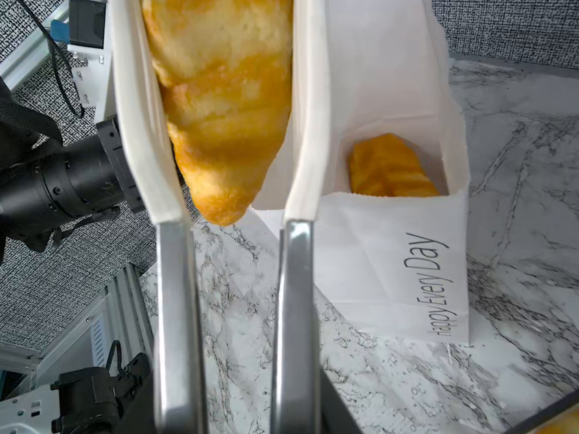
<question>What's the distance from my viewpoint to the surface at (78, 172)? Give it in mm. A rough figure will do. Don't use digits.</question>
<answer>one hundred eighty-eight millimetres</answer>
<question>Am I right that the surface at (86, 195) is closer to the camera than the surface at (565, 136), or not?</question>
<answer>yep</answer>
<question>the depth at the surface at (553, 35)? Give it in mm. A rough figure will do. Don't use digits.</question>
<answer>four hundred sixty-two millimetres</answer>
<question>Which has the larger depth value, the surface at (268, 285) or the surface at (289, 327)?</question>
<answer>the surface at (268, 285)</answer>
